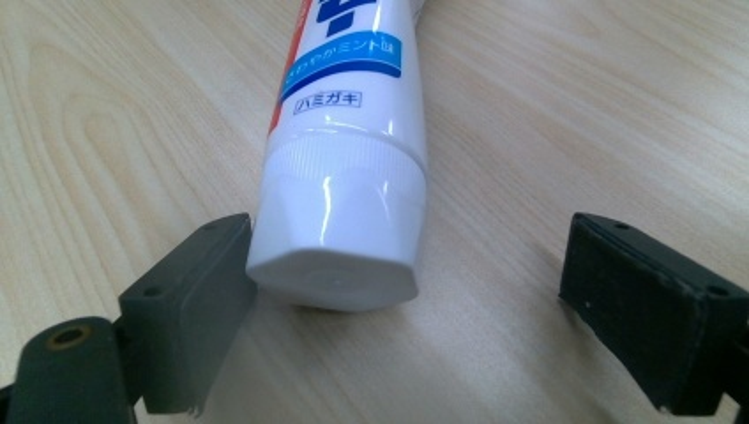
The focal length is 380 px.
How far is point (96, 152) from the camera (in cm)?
12.5
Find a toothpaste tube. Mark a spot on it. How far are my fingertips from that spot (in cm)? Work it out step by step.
Where the fingertips would meet: pixel (403, 241), depth ≈ 11.2 cm
Toothpaste tube: pixel (334, 249), depth ≈ 6.9 cm
Forward = object depth - fingertip depth = 6.9 - 11.2 = -4.3 cm
Right of the fingertips ≈ -1.6 cm
Down from the fingertips ≈ -0.2 cm
Distance = √(forward² + right² + down²) = √((-4.3)² + (-1.6)² + (-0.2)²) = 4.6 cm
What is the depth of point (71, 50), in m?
0.150
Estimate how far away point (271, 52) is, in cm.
14.8
